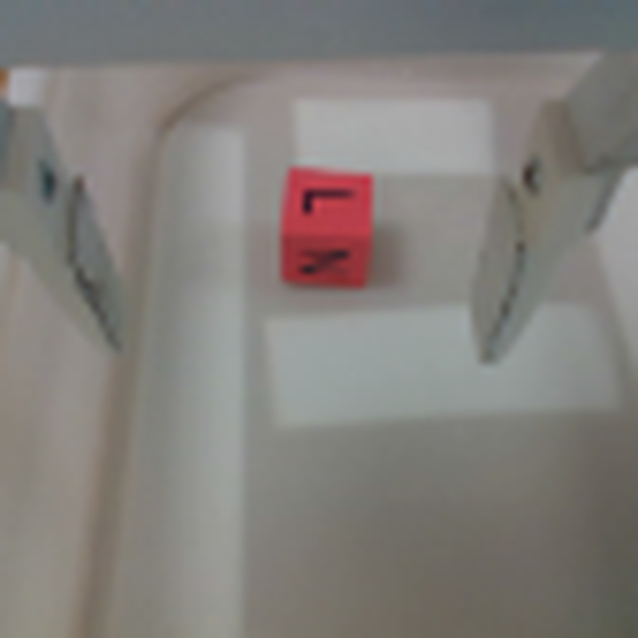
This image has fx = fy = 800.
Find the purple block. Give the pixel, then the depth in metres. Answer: I can't see the purple block here.
Find the pink block and give the pixel. Answer: 337,231
